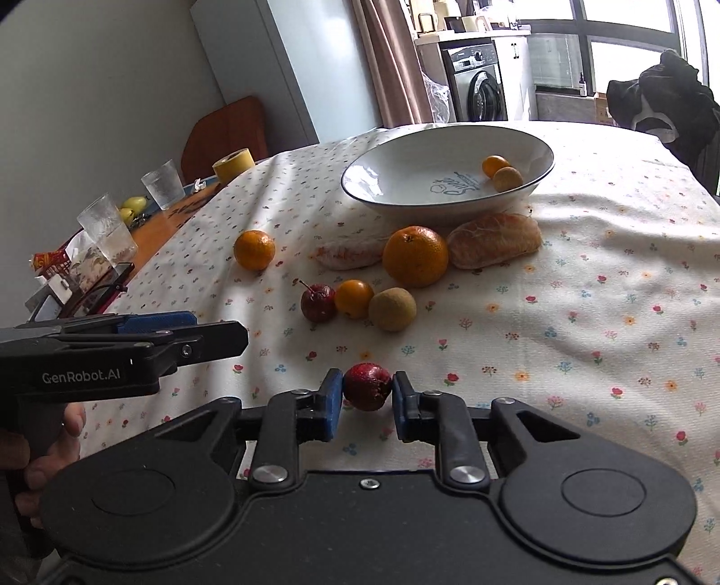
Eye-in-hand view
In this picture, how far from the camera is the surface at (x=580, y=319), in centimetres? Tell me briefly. The surface at (x=580, y=319) sits 16.7 centimetres from the camera.
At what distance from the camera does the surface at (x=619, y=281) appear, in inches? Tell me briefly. The surface at (x=619, y=281) sits 7.0 inches from the camera.
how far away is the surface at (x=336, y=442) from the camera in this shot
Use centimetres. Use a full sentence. The estimated depth of the surface at (x=336, y=442) from the camera is 15.7 centimetres.
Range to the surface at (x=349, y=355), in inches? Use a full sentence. The camera sees the surface at (x=349, y=355) at a depth of 7.8 inches.
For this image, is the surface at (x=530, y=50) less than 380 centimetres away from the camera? Yep
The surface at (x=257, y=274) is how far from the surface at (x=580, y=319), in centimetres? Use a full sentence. The segment joining the surface at (x=580, y=319) and the surface at (x=257, y=274) has a length of 26.5 centimetres.
